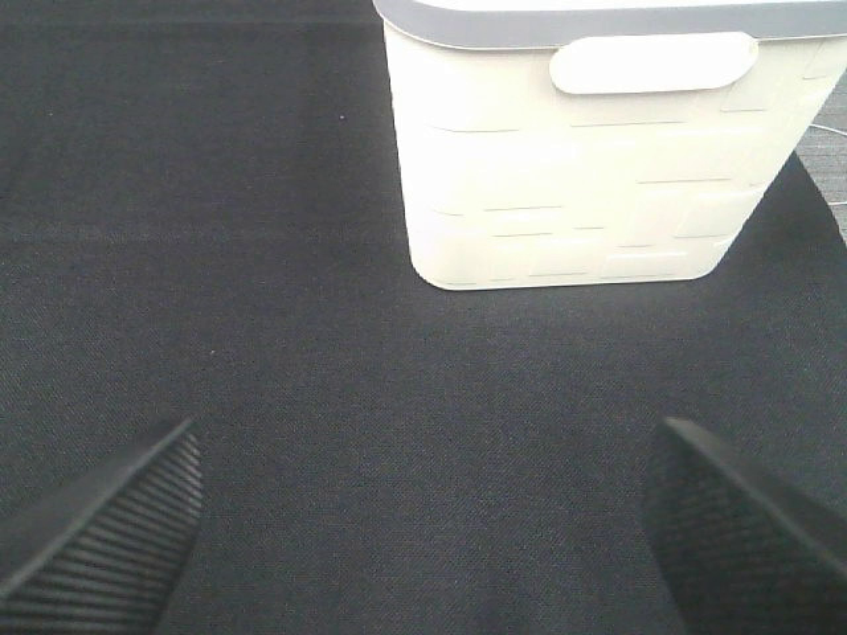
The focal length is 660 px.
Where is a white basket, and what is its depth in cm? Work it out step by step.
Location: (571, 159)
Edges: (397, 145), (794, 145)
Size in the image = 794 - 397 = 397 px
Actual size: about 20.9 cm
Distance from the camera = focal length * actual size / size in the image = 660 * 20.9 / 397 = 34.7 cm
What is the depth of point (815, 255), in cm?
46.5
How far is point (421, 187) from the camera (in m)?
0.375
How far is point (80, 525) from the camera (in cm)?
7.9
